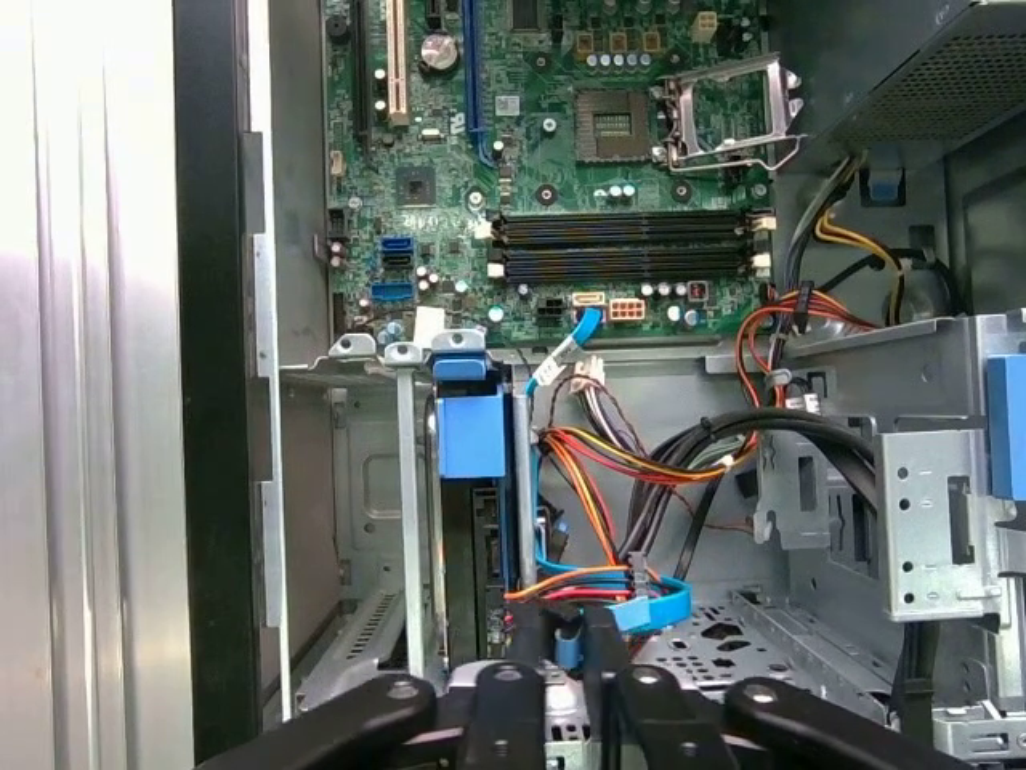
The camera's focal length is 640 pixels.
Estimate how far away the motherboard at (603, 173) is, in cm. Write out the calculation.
Physical size ≈ 24.9 cm
Endpoints: (327, 173), (770, 173)
Apparent size = 770 − 327 = 443 px
Depth = focal length × physical size / apparent size = 640 × 24.9 / 443 = 36.0 cm
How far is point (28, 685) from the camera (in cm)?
36.3
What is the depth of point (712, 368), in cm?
36.3
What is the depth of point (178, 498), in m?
0.37
